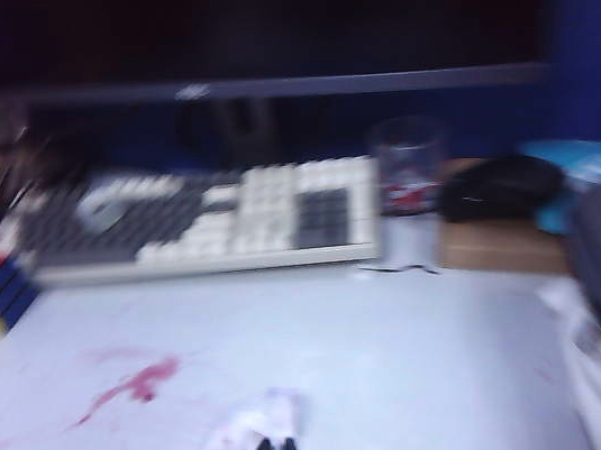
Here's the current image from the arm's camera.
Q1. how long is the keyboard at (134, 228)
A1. 41.2cm

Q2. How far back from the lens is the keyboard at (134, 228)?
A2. 55.9cm

